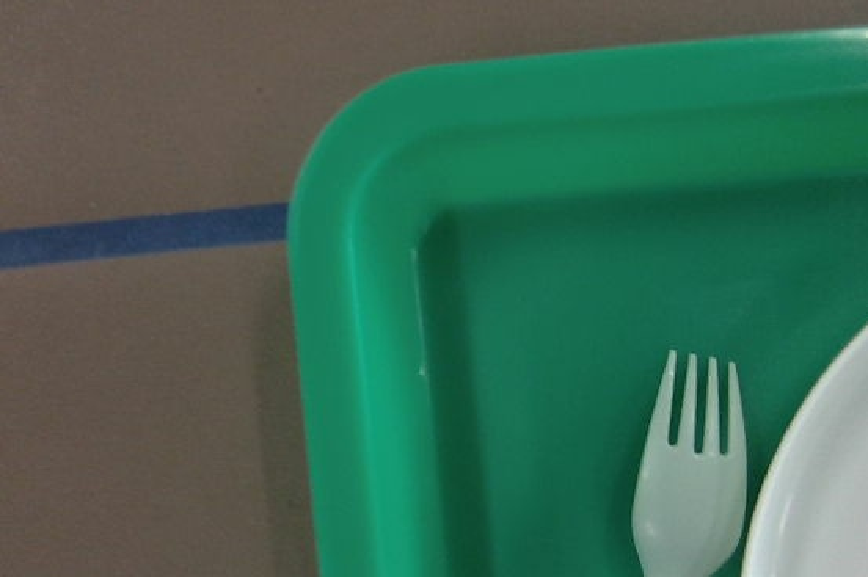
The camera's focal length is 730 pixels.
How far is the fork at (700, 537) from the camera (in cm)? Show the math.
Actual span ≈ 2.5 cm
Endpoints: (634, 531), (737, 541)
Apparent span = √((737 − 634)² + (541 − 531)²) = 103 px
Distance = focal length × actual span ÷ apparent span = 730 × 2.5 ÷ 103 = 17.7 cm
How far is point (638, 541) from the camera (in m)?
0.18
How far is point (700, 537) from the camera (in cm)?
17.5
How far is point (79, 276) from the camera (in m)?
0.19
